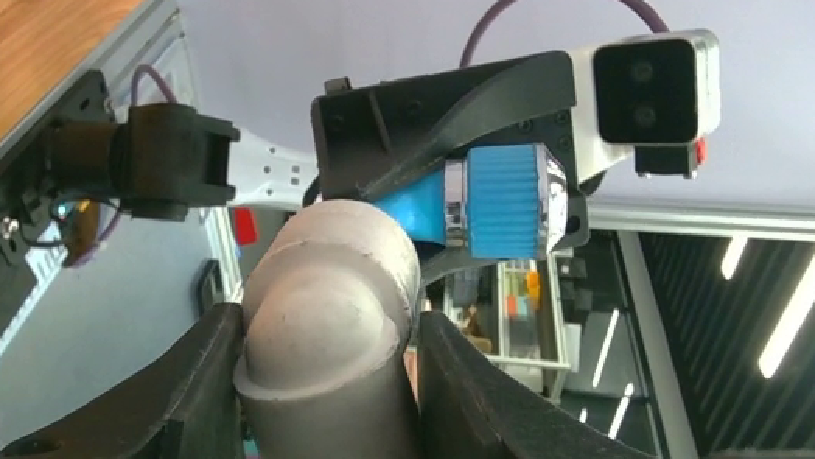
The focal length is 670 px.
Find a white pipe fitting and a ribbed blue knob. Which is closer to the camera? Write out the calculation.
White pipe fitting: pixel (324, 389), depth ≈ 12.0 cm
Ribbed blue knob: pixel (503, 164), depth ≈ 20.9 cm
Depths: 12.0 < 20.9
Closer: white pipe fitting
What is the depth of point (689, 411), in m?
4.26
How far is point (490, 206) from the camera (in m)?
0.21
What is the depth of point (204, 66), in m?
0.83
